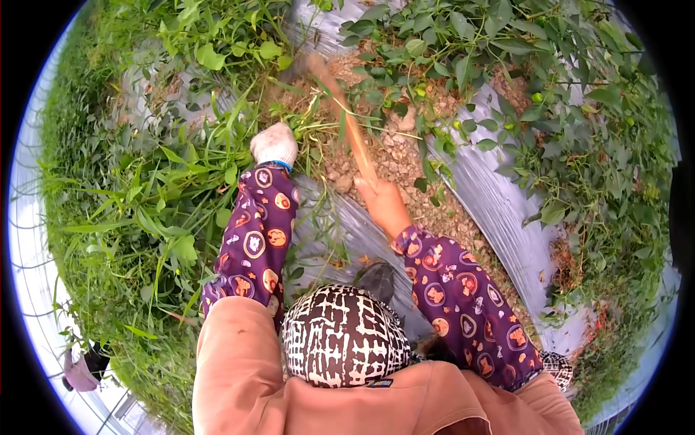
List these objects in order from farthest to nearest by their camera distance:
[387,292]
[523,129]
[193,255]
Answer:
[387,292] > [523,129] > [193,255]

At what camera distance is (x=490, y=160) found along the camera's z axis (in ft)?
1.307

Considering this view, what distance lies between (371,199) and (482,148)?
0.760 feet

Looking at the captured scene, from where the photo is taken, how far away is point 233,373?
146mm

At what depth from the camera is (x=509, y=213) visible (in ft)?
1.417

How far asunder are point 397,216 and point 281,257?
0.205 metres

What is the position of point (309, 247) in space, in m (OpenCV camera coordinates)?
(-0.096, 0.071, 0.532)

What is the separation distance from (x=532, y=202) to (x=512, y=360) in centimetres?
40.9

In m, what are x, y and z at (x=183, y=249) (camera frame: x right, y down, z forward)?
(-0.280, 0.052, 0.297)

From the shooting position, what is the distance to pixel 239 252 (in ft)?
0.890

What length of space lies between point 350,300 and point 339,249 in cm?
31.3

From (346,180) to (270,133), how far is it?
0.676ft

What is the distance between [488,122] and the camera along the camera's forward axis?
37.8cm

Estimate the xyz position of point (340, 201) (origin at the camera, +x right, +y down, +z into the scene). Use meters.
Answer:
(-0.020, -0.041, 0.533)

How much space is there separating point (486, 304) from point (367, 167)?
31.0 centimetres

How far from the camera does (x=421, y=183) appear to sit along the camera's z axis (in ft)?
1.419

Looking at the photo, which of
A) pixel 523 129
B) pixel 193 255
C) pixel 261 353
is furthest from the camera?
pixel 523 129

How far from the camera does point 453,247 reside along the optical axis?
0.317m

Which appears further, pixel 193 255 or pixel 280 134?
pixel 280 134

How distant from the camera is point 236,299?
212 mm

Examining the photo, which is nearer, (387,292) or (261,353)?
(261,353)

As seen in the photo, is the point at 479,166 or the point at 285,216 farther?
the point at 479,166

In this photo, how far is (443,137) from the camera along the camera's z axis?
1.303 ft
